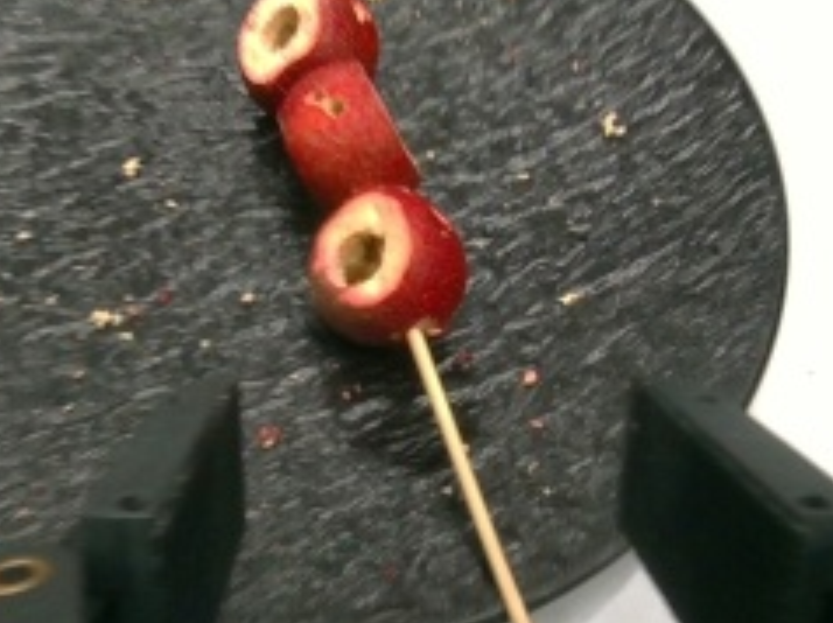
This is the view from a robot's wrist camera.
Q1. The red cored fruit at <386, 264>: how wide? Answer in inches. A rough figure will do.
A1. 1 inch

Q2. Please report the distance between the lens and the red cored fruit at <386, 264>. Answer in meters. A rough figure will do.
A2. 0.14 meters

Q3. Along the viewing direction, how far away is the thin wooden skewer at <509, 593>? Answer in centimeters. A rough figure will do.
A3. 12 centimeters

